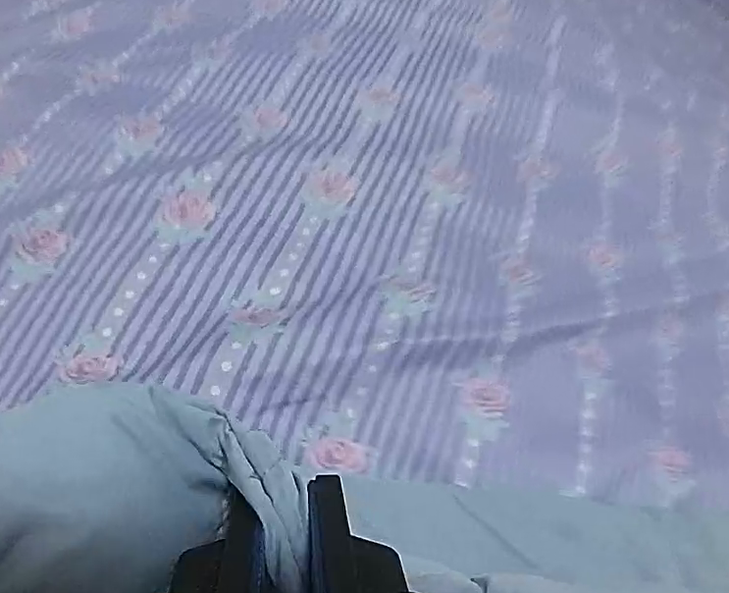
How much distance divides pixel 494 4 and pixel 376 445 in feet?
1.356

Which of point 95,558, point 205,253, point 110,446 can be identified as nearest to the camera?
point 95,558

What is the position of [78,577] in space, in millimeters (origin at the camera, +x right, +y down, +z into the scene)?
(-68, 68, 123)

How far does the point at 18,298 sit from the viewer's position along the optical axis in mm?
219

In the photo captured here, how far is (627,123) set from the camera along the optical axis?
1.348 ft

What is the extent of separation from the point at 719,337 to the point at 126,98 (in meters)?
0.369

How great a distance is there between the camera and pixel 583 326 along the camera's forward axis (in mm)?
288

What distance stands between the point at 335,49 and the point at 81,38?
0.538 feet

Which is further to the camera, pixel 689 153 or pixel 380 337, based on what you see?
pixel 689 153

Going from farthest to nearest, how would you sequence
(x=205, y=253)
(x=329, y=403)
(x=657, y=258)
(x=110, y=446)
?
(x=657, y=258) → (x=205, y=253) → (x=329, y=403) → (x=110, y=446)

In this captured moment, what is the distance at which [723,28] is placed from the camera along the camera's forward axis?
2.595 feet

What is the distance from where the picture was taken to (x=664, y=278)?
330 millimetres

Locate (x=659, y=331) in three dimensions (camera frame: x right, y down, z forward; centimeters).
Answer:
(16.3, 1.6, 30.4)

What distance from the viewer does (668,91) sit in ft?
1.587

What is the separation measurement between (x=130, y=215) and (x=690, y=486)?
293 millimetres

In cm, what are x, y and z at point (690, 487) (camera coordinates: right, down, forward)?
(16.1, 8.8, 25.2)

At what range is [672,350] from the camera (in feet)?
0.982

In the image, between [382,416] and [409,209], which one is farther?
[409,209]

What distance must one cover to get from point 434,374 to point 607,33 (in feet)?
1.483

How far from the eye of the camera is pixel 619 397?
0.269 metres

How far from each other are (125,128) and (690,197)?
0.374 metres

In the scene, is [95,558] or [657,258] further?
[657,258]

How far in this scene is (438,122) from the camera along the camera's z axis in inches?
13.70
